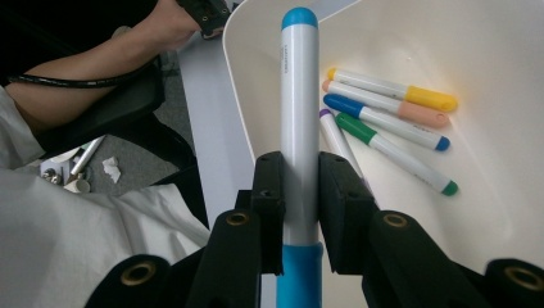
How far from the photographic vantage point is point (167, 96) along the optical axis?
1362 mm

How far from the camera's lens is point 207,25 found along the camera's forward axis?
0.302 metres

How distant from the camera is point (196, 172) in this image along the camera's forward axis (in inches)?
21.17

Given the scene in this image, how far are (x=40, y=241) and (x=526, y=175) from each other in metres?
0.535

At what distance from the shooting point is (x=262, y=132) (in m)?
0.218

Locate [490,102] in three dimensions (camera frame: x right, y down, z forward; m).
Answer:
(0.192, -0.046, 0.242)

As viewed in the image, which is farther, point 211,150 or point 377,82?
point 211,150

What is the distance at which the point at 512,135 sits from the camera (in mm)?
229

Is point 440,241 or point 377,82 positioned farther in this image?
point 377,82

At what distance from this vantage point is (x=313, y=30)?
114 millimetres

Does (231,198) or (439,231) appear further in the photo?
(231,198)

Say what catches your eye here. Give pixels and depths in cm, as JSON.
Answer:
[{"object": "blue marker", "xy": [299, 109], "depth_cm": 10.9}]

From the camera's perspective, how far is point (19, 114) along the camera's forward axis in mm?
392

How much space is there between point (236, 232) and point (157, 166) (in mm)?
1301

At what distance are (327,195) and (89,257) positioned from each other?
16.27 inches

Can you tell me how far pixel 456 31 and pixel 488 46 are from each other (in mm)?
35

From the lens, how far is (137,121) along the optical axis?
480 mm

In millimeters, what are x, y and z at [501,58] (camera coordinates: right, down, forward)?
(185, -77, 223)
